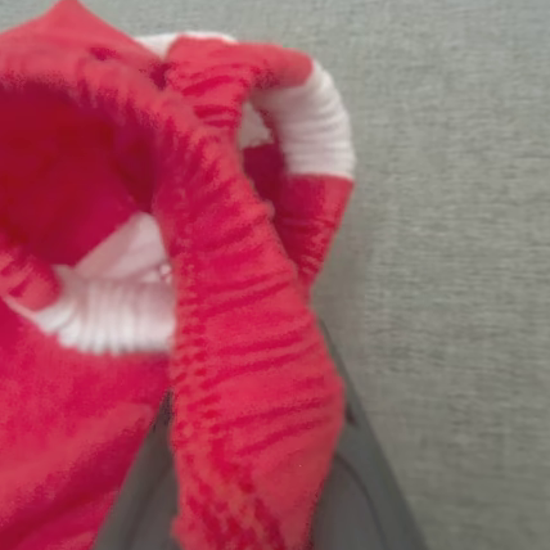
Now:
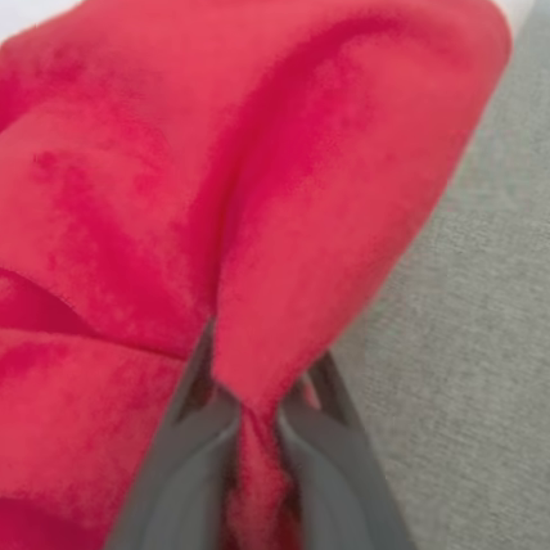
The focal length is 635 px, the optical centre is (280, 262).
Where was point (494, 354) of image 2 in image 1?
out of view
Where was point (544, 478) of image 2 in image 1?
out of view
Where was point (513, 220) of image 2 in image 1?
out of view
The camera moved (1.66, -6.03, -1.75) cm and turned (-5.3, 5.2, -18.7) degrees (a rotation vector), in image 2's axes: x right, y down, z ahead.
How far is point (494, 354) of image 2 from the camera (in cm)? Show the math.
In image 1: out of view, so can't triangulate
Depth: about 15.1 cm
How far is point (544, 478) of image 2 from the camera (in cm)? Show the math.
In image 1: out of view, so can't triangulate
Depth: about 13.8 cm
